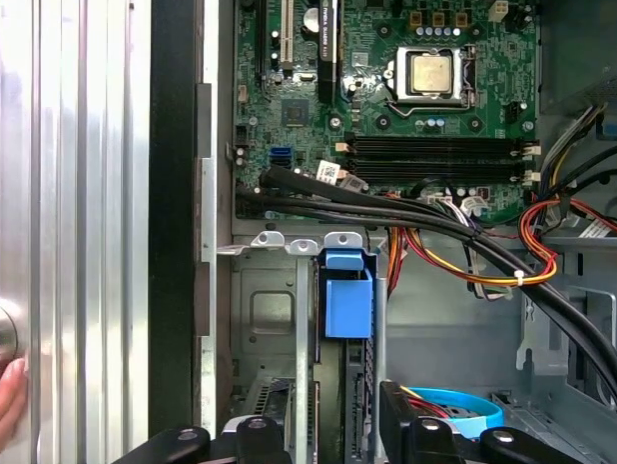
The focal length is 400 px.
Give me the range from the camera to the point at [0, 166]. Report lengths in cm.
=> Looks like 33.9 centimetres.
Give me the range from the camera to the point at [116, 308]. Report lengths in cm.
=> Looks like 33.7 centimetres.
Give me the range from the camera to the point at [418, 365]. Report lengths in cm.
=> Looks like 33.1 centimetres.
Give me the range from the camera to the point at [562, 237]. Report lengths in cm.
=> Looks like 27.6 centimetres.
